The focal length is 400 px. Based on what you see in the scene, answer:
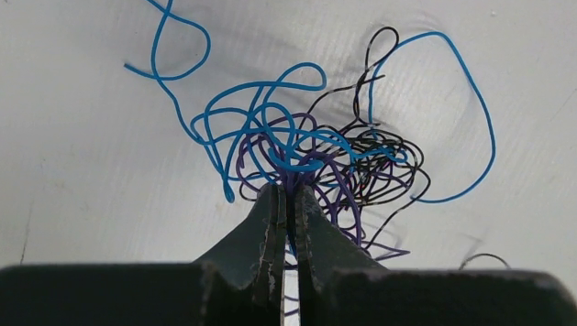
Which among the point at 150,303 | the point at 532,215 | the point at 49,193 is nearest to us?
the point at 150,303

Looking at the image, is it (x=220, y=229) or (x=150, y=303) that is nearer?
(x=150, y=303)

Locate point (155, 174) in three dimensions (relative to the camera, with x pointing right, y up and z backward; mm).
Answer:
(-81, -6, -243)

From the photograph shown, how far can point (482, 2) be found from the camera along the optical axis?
8.73 inches

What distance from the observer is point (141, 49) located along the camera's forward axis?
0.712 ft

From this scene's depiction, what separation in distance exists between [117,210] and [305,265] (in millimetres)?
204

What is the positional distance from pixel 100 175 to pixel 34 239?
63 mm

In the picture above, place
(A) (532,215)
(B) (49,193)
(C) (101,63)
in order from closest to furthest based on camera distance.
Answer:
(C) (101,63), (B) (49,193), (A) (532,215)

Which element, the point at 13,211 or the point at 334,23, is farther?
the point at 13,211

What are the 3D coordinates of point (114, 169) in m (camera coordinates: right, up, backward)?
(-0.105, -0.004, -0.240)

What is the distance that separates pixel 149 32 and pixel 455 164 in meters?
0.202

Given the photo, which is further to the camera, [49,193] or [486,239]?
[486,239]

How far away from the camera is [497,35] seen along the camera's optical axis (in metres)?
0.229

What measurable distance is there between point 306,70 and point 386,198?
0.324ft

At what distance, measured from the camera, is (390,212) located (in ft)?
0.866

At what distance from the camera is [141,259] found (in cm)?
26.2

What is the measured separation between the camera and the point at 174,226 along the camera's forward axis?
0.256 meters

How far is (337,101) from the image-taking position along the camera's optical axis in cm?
23.5

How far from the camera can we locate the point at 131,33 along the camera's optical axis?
214 mm

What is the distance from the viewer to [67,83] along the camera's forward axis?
220mm

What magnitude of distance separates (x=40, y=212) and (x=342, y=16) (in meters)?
0.216

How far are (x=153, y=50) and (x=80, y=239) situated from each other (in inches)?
5.09

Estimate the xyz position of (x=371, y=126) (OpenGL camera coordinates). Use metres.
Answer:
(0.050, 0.023, -0.242)
